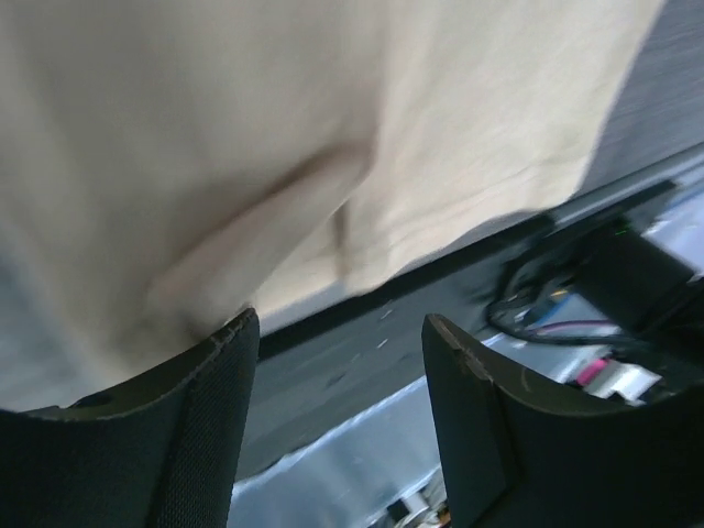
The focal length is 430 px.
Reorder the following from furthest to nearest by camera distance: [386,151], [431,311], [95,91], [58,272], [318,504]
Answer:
1. [318,504]
2. [431,311]
3. [386,151]
4. [58,272]
5. [95,91]

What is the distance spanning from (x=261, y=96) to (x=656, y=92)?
230 mm

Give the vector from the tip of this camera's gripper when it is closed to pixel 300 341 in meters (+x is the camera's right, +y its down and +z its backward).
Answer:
(-0.020, 0.015, -0.041)

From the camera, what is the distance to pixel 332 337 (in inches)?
8.01

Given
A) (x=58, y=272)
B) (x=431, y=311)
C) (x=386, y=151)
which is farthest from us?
(x=431, y=311)

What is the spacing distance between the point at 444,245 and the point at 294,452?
163mm

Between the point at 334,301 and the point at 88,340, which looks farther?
the point at 334,301

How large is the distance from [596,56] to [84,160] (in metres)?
0.19

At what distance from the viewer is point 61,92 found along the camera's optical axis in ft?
0.27

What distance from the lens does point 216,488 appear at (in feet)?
0.33

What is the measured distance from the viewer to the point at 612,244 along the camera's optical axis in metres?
0.29

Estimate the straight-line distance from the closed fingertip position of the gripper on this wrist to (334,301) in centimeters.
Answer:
3.7

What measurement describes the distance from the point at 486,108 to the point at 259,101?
0.297 feet

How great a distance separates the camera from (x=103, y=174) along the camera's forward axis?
9.6 centimetres

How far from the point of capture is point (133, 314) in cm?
12.7

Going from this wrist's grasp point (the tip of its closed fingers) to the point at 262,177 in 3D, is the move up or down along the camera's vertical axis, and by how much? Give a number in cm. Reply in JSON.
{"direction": "up", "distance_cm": 4.3}

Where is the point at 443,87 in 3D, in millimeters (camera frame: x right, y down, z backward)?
(29, -58, -138)

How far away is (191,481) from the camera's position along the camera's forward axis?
0.08 metres

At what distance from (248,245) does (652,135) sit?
270 millimetres

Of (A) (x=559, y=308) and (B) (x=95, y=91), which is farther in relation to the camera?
(A) (x=559, y=308)

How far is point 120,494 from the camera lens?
61 mm

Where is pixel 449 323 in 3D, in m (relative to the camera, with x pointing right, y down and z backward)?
(0.029, 0.017, -0.128)

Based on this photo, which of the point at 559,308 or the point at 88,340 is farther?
the point at 559,308

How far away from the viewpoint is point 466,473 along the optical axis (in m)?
0.10

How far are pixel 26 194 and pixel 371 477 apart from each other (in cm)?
42.7

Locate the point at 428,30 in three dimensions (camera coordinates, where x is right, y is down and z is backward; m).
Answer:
(0.021, -0.066, -0.120)

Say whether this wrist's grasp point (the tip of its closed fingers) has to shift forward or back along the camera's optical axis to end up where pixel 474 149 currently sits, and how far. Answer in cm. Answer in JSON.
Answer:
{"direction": "forward", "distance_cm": 2.0}
